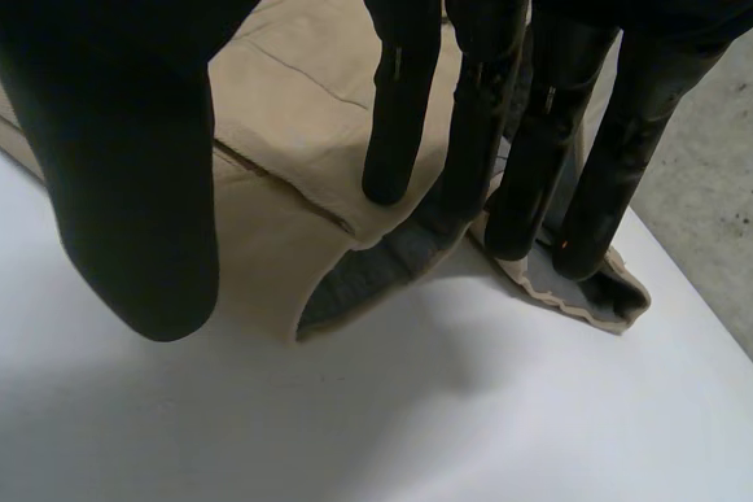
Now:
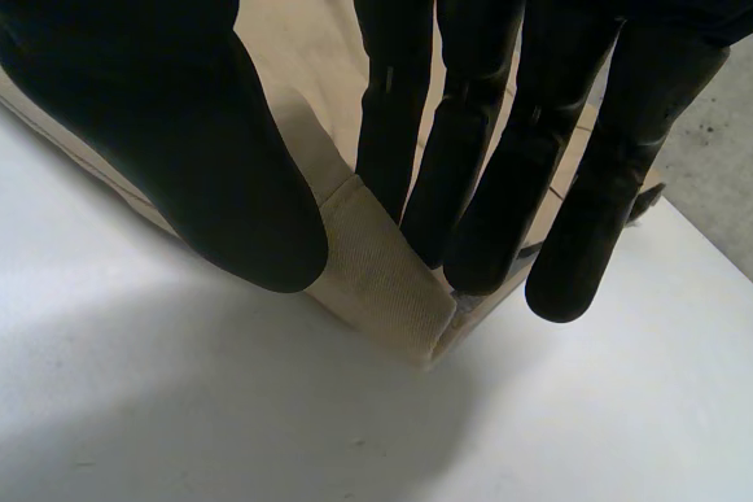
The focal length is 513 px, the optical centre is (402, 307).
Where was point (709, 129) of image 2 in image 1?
[745, 220]
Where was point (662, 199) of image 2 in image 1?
[687, 283]
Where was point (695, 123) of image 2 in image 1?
[731, 212]
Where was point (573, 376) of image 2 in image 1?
[574, 483]
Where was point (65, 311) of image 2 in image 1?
out of view
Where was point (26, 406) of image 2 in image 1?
out of view
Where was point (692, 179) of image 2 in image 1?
[721, 268]
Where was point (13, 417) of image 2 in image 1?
out of view
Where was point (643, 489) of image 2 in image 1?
out of view
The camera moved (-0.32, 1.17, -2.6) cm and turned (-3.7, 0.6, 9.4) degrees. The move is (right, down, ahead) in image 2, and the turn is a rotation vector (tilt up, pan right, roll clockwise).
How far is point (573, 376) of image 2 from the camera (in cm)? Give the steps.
Match in image 1: (574, 483)
Lens distortion: small
Without the rotation = (574, 483) rotated by (3.7, -0.6, -9.4) degrees = (588, 417)
Parallax in y = 417 - 376 = 41 px
Pixels from centre = 417 - 307 = 110 px
Depth = (focal length * move down - pixels from centre * move ahead) / parallax = (513 * 1.17 - 110 * (-2.6)) / 41 = (600.21 - (-286)) / 41 = 886.21 / 41 = 21.6 cm
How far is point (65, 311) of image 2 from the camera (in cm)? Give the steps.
Match in image 1: out of view, so can't triangulate
Depth by eye: about 11.9 cm
